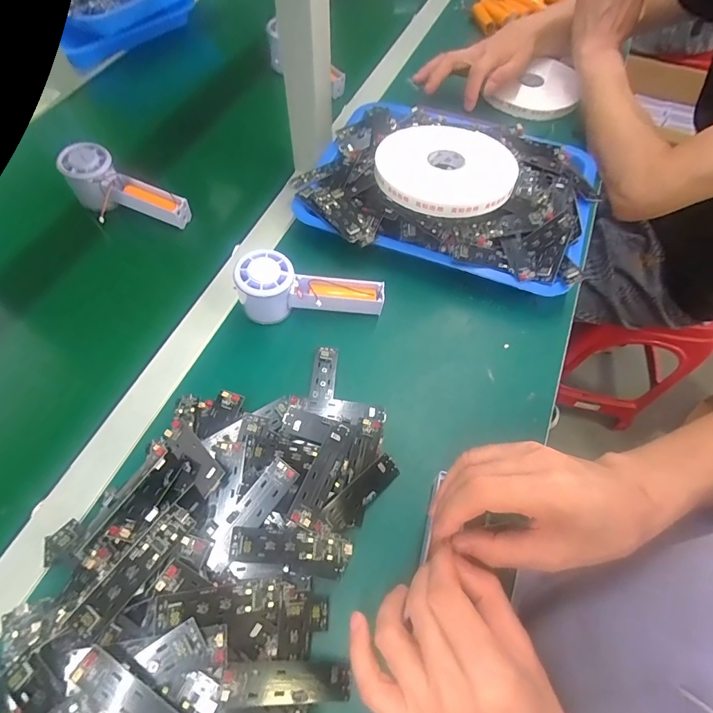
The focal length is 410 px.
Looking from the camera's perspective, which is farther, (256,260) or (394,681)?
(256,260)

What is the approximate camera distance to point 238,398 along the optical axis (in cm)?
37.0

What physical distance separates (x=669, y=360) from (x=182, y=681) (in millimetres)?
1218

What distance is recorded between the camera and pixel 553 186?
0.494 meters

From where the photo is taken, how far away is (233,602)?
28.4 cm

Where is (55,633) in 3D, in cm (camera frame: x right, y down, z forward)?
(-19.8, 18.2, 26.9)

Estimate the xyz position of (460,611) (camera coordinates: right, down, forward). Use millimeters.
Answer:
(59, 144, 232)

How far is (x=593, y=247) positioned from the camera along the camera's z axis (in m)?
0.773

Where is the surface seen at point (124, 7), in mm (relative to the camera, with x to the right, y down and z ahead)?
(-377, -567, 665)

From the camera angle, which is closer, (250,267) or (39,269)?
(250,267)

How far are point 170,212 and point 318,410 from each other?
1.003 feet

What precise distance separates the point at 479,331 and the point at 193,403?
0.997 ft

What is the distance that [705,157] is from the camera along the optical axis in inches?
19.06

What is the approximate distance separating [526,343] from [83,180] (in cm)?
53.4

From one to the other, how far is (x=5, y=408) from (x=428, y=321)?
2.402m

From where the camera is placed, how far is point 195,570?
28.5 centimetres

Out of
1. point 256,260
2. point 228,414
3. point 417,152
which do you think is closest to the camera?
point 228,414

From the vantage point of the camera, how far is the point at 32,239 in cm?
203.2

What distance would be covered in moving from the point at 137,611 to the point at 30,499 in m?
2.152

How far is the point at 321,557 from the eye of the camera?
0.312 meters

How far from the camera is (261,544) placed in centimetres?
30.5

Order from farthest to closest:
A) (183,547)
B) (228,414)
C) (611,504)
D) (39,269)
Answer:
(39,269)
(228,414)
(183,547)
(611,504)

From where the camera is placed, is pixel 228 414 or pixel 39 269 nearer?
pixel 228 414
